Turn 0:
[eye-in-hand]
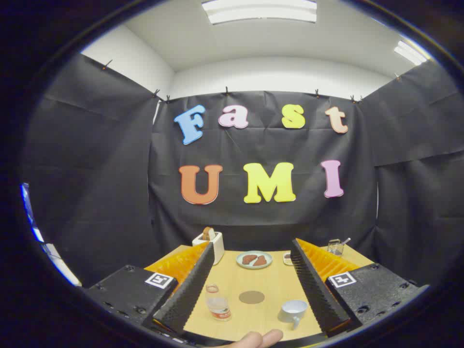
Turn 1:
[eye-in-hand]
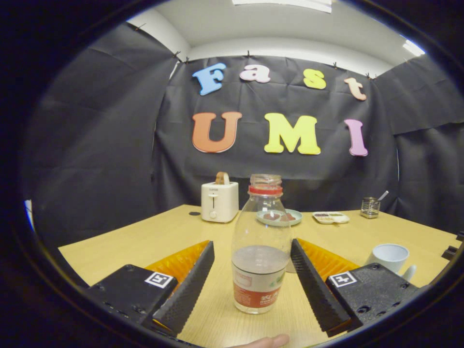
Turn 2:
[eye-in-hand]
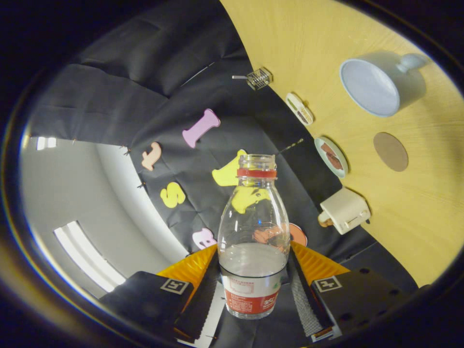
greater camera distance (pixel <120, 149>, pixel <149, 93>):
pixel <120, 149>
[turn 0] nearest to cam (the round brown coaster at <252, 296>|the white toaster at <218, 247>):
the round brown coaster
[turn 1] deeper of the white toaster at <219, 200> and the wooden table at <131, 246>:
the white toaster
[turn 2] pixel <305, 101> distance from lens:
442 mm
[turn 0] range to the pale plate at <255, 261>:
690 mm
